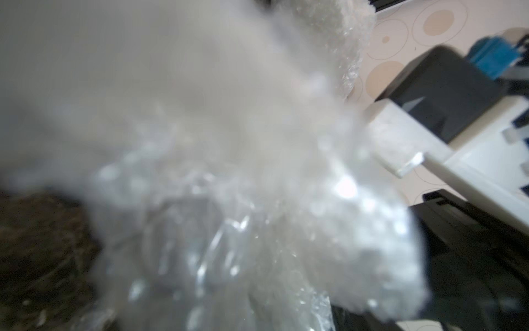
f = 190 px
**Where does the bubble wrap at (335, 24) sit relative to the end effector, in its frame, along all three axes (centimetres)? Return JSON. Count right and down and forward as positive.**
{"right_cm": 6.2, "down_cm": -11.7, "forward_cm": 12.8}

